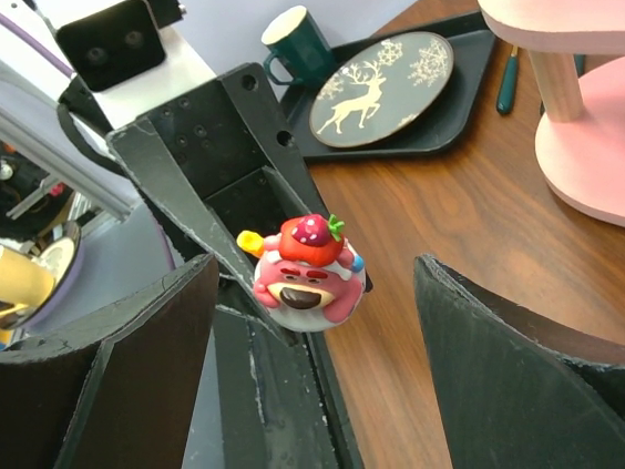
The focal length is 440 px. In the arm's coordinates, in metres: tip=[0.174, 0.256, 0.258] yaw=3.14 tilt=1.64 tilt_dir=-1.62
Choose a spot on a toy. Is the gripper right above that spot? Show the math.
Toy: at (309, 275)
Where the gripper would land: (312, 262)
Gap right in the image ≈ 0.003 m
Gap up in the image ≈ -0.010 m
Image right, in the arm's axes = (cos(yaw), sin(yaw)) = (cos(3.14), sin(3.14)) = (-1.000, 0.002)
Image up, in the arm's axes = (-sin(yaw), cos(yaw)) = (-0.002, -1.000)
Move = gap right × image right + gap up × image up = 0.003 × (-1.000, 0.002) + (-0.010) × (-0.002, -1.000) = (-0.003, 0.010) m
Goal = tip + move = (0.174, 0.256) + (-0.003, 0.010) = (0.171, 0.266) m
Length of the move = √((-0.003)² + 0.010²) = 0.010 m
Lined up (within 0.02 m)? 0.010 < 0.02, so yes
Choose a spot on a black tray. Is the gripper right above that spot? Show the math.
Black tray: at (439, 128)
Where the gripper would land: (312, 262)
Gap right in the image ≈ 0.027 m
Gap up in the image ≈ 0.331 m
Image right, in the arm's axes = (cos(yaw), sin(yaw)) = (cos(3.14), sin(3.14)) = (-1.000, 0.002)
Image up, in the arm's axes = (-sin(yaw), cos(yaw)) = (-0.002, -1.000)
Move = gap right × image right + gap up × image up = 0.027 × (-1.000, 0.002) + 0.331 × (-0.002, -1.000) = (-0.028, -0.331) m
Goal = tip + move = (0.174, 0.256) + (-0.028, -0.331) = (0.146, -0.075) m
Length of the move = √((-0.028)² + (-0.331)²) = 0.332 m
Lined up (within 0.02 m)? 0.332 ≥ 0.02, so no
